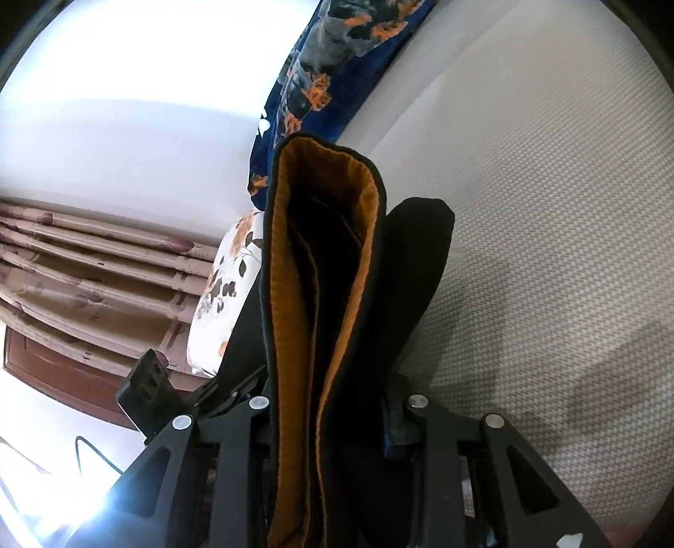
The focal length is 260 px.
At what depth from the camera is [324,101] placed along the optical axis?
364 millimetres

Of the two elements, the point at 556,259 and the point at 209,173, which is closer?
the point at 556,259

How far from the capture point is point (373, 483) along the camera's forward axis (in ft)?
0.23

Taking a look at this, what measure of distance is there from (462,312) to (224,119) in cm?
73.9

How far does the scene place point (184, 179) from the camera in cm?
77.3

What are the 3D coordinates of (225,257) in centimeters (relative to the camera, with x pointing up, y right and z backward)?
(10.7, -41.2, -90.4)

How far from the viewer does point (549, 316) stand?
0.08 metres

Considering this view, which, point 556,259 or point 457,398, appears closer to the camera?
point 556,259

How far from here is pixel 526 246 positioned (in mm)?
101

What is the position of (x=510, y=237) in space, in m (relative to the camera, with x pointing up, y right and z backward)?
(0.025, 0.091, -0.111)

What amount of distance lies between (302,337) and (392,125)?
10.96 inches

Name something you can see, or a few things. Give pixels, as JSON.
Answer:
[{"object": "pants", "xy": [320, 274]}]

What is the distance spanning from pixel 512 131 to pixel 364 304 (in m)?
0.15

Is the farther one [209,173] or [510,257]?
[209,173]

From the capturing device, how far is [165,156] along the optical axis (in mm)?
655

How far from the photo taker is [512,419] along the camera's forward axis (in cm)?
8.4

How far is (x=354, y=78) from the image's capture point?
31.3cm

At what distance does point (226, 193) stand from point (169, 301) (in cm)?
55.5
